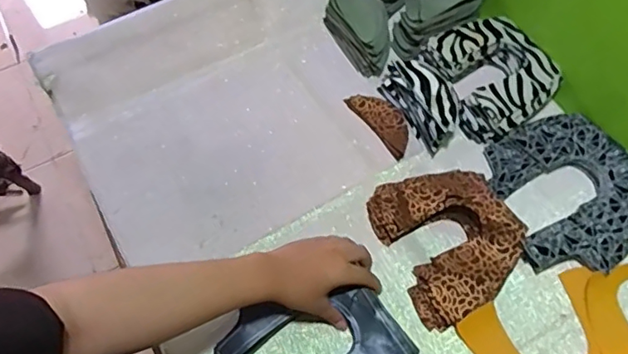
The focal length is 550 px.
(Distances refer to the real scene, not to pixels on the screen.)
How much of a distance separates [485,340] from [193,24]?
0.608 m

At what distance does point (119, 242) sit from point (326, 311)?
0.274 metres

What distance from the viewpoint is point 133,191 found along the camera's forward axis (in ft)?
2.334

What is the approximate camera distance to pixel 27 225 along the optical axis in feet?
5.096

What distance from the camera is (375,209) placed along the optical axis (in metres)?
0.663

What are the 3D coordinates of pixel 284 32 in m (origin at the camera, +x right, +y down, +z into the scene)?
(-0.045, -0.219, 0.836)

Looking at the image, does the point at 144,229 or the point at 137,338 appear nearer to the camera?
the point at 137,338

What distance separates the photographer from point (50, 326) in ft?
1.242

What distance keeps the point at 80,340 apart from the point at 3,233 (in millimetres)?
1304

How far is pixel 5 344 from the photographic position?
346 millimetres

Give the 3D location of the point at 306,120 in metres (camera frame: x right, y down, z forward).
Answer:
(-0.011, -0.077, 0.751)

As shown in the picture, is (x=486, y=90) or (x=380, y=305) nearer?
(x=380, y=305)

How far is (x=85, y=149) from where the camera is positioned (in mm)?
751

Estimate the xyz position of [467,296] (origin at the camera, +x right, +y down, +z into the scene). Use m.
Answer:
(0.169, 0.132, 0.607)

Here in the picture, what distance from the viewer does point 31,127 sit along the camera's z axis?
5.552ft

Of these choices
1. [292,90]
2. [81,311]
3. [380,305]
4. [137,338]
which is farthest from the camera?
[292,90]

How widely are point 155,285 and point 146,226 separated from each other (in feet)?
0.791

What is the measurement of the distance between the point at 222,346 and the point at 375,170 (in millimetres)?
288

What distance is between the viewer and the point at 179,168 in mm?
727

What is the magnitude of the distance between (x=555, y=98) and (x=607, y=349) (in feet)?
1.069

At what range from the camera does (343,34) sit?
78.5 centimetres

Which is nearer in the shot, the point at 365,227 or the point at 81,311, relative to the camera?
the point at 81,311

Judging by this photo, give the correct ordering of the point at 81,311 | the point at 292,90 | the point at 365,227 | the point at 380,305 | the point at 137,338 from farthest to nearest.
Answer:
the point at 292,90 > the point at 365,227 > the point at 380,305 > the point at 137,338 > the point at 81,311
